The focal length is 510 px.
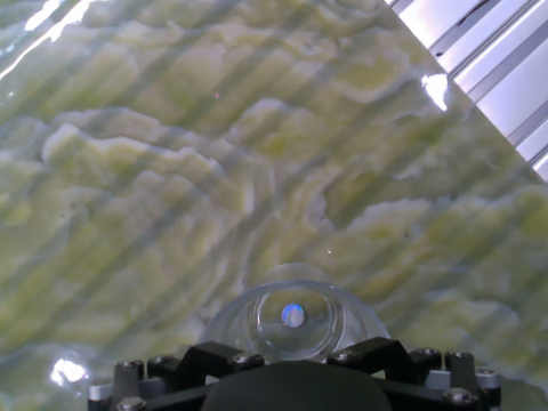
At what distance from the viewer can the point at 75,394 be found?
0.365 metres

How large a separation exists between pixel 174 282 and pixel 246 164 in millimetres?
94

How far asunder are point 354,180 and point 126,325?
185mm

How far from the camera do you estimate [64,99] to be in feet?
1.187

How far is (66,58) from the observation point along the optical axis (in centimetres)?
36.1

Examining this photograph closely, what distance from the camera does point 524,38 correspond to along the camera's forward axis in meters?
0.339

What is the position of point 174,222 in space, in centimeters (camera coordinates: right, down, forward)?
(-6.8, 1.1, 35.7)

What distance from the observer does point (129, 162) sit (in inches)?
14.14

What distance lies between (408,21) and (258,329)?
0.232 m

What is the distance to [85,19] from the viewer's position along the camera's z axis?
1.180 feet

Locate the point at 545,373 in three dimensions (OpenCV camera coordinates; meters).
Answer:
(0.182, 0.113, 0.340)

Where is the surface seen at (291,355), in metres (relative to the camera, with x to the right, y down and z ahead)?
(0.012, 0.101, 0.349)

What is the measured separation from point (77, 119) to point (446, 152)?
253mm

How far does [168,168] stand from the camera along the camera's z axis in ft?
1.171

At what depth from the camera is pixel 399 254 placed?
34.6cm

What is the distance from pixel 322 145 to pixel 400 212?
7.0cm

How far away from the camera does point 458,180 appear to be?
0.342 m

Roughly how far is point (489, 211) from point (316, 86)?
0.473ft
